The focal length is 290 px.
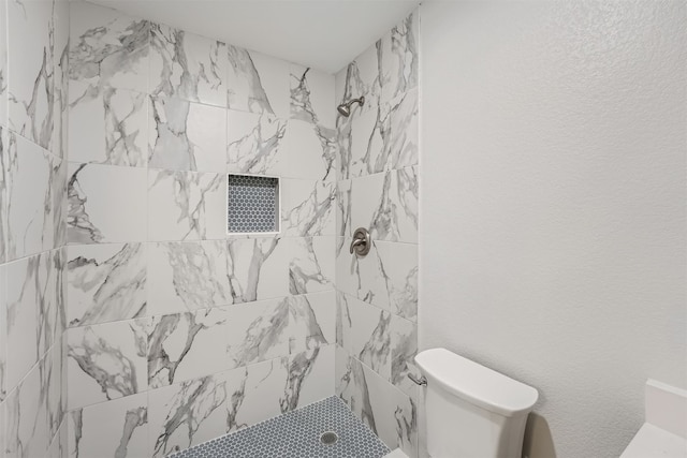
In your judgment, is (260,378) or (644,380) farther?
(260,378)

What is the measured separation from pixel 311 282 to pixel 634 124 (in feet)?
5.24

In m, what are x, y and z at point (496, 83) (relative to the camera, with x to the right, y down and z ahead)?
(0.54, -0.52, 1.03)

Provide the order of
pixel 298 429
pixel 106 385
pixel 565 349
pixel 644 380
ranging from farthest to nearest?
1. pixel 298 429
2. pixel 106 385
3. pixel 565 349
4. pixel 644 380

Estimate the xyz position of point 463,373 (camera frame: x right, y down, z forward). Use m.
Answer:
(0.42, 0.51, 1.03)

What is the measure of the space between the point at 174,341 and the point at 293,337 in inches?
25.6

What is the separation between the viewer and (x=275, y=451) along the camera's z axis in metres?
1.50

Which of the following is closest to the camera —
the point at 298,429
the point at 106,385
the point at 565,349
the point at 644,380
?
the point at 644,380

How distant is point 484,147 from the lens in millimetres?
1064

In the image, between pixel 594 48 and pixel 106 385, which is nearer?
pixel 594 48

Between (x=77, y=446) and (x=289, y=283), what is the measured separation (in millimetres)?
1169

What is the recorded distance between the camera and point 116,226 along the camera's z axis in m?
1.36

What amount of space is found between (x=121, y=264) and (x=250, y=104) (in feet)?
3.50

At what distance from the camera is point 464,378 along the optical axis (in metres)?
1.00

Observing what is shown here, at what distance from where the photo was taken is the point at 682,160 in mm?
657

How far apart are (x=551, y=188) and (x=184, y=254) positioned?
5.27 ft

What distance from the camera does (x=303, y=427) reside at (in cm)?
168

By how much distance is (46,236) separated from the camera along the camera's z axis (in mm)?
1033

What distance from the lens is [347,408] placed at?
1839 millimetres

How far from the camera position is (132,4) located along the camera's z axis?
4.37ft

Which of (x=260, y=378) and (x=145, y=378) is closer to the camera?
(x=145, y=378)

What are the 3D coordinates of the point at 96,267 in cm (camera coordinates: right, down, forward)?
(-113, 18, 133)

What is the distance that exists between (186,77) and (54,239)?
962 millimetres
